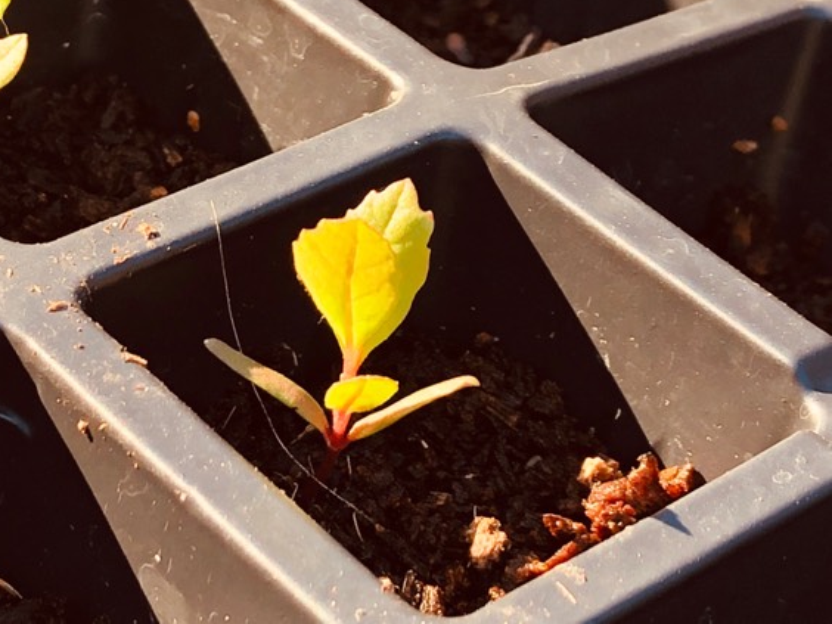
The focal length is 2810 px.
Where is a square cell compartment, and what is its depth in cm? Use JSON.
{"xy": [468, 307], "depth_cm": 21.8}
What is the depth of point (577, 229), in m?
0.207
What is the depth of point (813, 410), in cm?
19.4
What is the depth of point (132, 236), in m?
0.198
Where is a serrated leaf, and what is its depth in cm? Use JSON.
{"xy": [357, 283], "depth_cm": 18.7}
